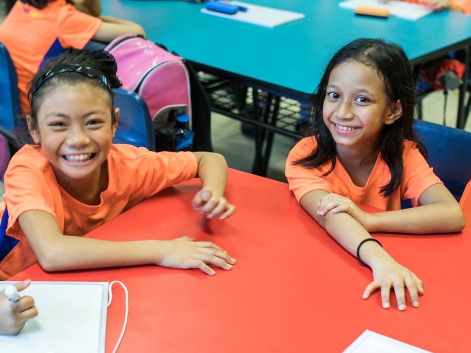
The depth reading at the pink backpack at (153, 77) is 270 centimetres.
